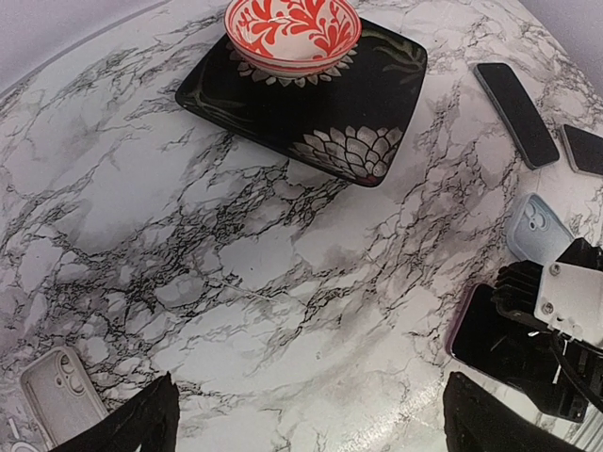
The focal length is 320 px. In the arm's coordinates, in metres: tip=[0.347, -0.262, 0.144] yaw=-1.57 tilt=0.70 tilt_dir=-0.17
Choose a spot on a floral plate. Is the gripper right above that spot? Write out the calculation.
Floral plate: pixel (377, 85)
Where the gripper would land: (285, 351)
Offset right in the image: about 0.088 m
Offset up in the image: about 0.237 m
Image right, in the arm's axes = (cos(yaw), sin(yaw)) = (cos(-1.57), sin(-1.57)) = (0.001, -1.000)
Image up, in the arm's axes = (-sin(yaw), cos(yaw)) = (1.000, 0.001)
Move = offset right * image right + offset up * image up = 0.088 * (0.001, -1.000) + 0.237 * (1.000, 0.001) = (0.237, -0.088) m
Target = tip + move = (0.347, -0.262) + (0.237, -0.088) = (0.584, -0.350) m
Length of the move = sqrt(0.237^2 + (-0.088)^2) = 0.253 m
Lined up (within 0.02 m)? 0.253 >= 0.02, so no
